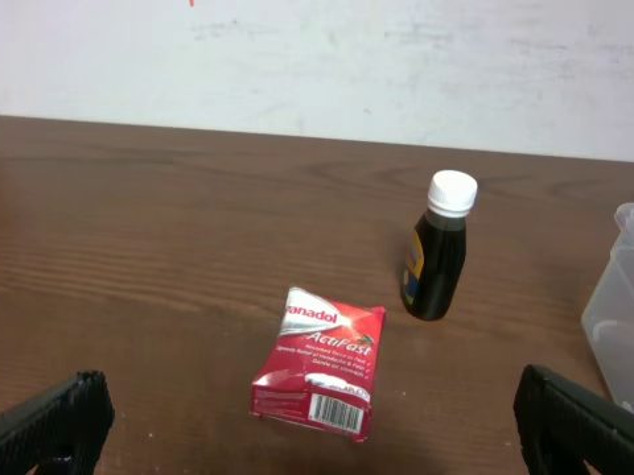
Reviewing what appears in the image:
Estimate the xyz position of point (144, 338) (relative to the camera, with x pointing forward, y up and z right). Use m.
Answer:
(0.303, -0.073, -0.124)

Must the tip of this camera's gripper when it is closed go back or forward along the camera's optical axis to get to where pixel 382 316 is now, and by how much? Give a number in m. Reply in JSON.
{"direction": "forward", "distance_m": 0.189}

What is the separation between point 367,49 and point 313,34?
6.7 centimetres

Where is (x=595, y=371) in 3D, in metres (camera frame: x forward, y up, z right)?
(0.303, -0.094, 0.194)

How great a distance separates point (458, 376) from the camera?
0.962ft

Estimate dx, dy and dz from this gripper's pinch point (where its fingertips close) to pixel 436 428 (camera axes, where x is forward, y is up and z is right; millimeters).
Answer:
(167, -82, 77)

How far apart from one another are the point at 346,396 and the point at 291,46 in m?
0.427

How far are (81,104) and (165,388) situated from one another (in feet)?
1.586

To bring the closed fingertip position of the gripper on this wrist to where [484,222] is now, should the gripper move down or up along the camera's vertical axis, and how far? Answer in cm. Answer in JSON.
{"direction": "up", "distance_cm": 5.0}

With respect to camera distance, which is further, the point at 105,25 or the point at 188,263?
the point at 105,25

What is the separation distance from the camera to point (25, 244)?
38.0 centimetres

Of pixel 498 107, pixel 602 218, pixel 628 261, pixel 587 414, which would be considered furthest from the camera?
pixel 498 107

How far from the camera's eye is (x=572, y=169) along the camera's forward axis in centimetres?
55.9

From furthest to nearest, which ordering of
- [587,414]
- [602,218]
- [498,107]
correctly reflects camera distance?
[498,107] > [602,218] > [587,414]

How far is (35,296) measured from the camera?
0.330 metres

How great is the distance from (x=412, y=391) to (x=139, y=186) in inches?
14.18

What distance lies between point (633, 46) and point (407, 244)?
36.7cm

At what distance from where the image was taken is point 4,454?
62 mm

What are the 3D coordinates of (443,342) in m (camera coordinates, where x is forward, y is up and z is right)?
(0.317, -0.077, 0.092)

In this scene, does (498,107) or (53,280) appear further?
(498,107)

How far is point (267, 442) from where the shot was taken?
0.813 ft

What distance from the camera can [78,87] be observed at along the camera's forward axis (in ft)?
1.874

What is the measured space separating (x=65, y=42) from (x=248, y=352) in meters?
0.490

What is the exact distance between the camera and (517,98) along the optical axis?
54.0cm

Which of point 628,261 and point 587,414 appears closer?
point 587,414

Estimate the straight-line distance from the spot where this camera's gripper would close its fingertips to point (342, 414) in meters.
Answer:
0.163

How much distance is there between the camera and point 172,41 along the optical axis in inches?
20.56
